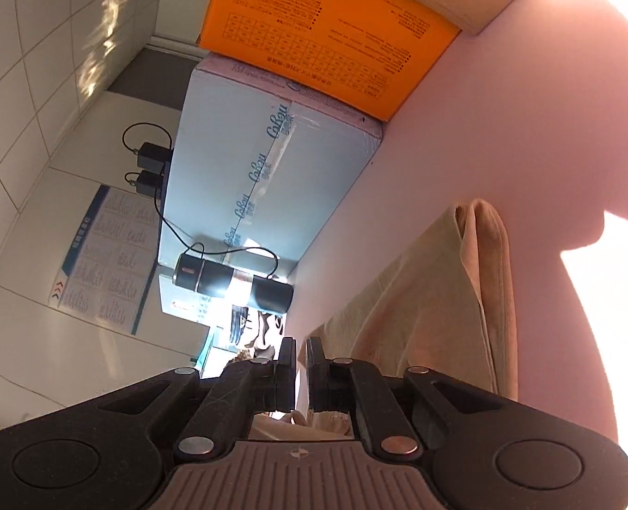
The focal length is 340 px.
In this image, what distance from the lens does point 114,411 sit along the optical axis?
0.064 m

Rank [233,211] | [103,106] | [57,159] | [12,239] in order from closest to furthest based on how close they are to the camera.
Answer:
[233,211]
[12,239]
[57,159]
[103,106]

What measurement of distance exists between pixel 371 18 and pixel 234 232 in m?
0.427

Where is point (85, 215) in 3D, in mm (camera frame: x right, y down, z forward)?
(-1887, -340, 2401)

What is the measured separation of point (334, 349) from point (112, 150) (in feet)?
10.488

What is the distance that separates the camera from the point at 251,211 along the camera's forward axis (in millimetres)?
573

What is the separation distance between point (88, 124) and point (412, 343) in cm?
361.8

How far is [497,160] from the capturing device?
0.235 meters

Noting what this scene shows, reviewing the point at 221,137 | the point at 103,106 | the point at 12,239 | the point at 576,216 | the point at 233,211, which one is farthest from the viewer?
the point at 103,106

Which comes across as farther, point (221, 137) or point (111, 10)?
point (111, 10)

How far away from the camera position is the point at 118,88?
304.5 centimetres

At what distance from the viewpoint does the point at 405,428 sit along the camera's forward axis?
61 millimetres

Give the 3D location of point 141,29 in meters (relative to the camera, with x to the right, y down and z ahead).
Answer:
(-1.998, -2.707, 3.078)

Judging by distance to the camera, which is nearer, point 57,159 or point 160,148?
point 160,148

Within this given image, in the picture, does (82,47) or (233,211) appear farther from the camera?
(82,47)

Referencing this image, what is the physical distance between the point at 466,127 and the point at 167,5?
4529 millimetres

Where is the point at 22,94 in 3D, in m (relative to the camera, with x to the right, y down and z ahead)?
(-2.032, -1.159, 1.582)

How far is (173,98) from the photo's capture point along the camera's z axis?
3.266 meters

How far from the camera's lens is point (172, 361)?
2286mm

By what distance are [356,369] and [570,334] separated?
0.133 metres

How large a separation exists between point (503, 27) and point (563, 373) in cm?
31.0

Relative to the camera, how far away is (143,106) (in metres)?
3.069

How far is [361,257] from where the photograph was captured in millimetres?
421
